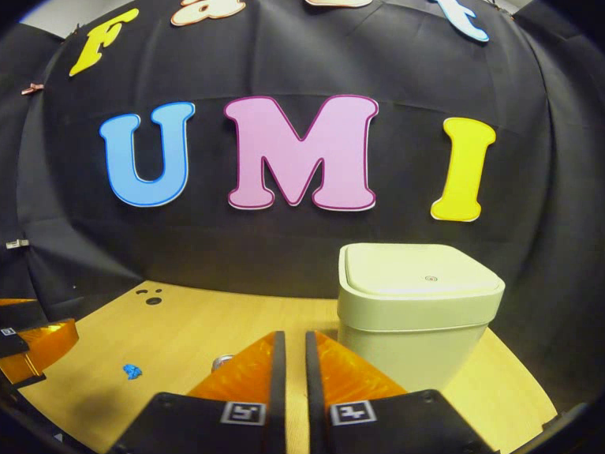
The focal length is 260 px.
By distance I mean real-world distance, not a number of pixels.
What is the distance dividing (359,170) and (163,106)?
1.697ft

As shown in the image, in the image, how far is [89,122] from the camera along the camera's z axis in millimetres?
481

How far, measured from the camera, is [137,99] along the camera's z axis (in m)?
0.489

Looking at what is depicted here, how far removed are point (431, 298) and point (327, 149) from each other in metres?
0.437

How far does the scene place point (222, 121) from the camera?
0.529m

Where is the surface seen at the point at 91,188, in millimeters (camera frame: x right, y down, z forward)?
(-647, -137, 574)

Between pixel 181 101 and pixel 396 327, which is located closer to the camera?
pixel 396 327

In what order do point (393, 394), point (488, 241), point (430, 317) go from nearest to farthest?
point (393, 394) → point (430, 317) → point (488, 241)

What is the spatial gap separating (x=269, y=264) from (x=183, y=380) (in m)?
0.418

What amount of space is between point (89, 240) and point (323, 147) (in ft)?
2.800

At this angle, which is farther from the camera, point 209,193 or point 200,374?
point 209,193

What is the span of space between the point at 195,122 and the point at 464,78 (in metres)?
0.699

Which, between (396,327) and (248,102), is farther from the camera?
(248,102)

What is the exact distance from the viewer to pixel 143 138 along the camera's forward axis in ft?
1.742

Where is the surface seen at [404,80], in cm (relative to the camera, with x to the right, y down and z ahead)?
(24.4, -39.1, 46.9)

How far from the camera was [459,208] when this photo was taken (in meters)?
0.570

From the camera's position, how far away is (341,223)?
61.9 centimetres

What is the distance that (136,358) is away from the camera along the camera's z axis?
1.337ft

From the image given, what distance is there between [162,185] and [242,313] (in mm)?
451

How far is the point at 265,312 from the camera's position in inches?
26.37

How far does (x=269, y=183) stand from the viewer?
587 mm

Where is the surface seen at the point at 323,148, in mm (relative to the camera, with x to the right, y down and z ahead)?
(49, -201, 546)

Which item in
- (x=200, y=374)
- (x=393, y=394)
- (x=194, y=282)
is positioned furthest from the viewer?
(x=194, y=282)
